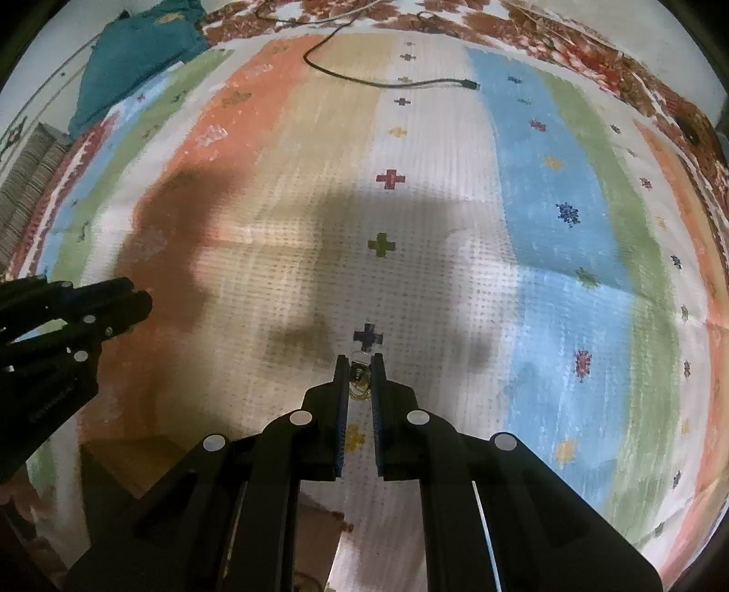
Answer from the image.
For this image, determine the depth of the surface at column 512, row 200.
172 mm.
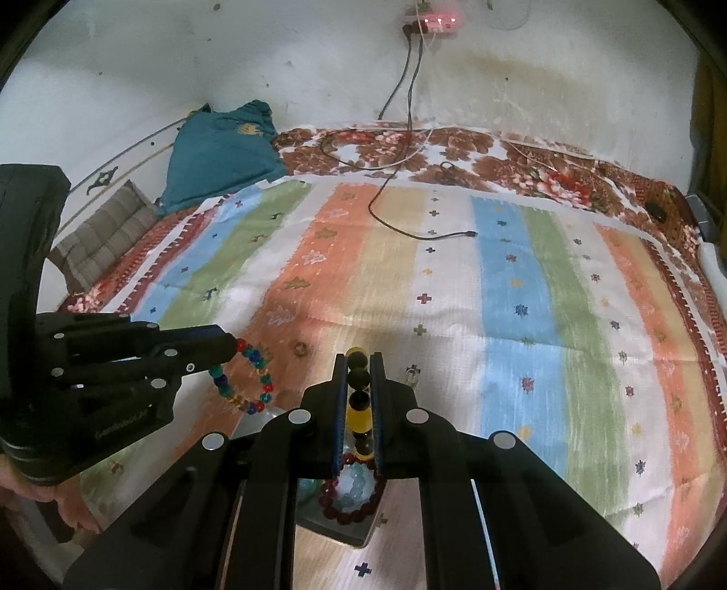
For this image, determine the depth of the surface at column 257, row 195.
633 mm.
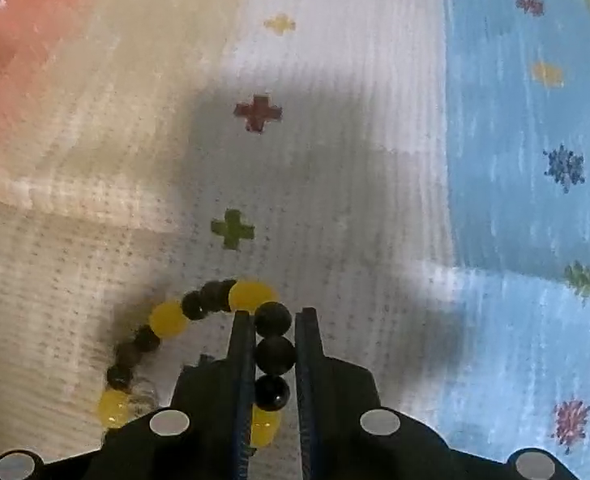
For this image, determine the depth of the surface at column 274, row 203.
189 mm.
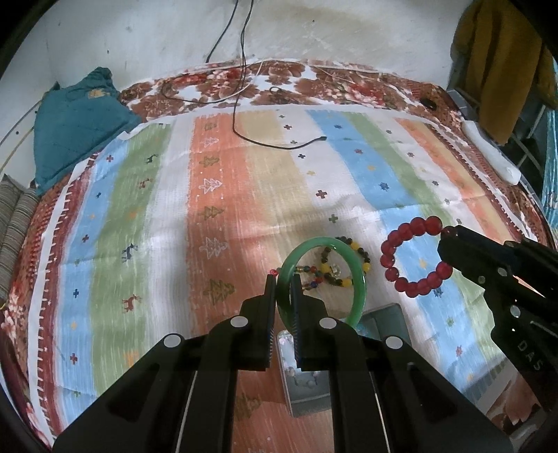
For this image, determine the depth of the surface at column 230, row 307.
247 mm.
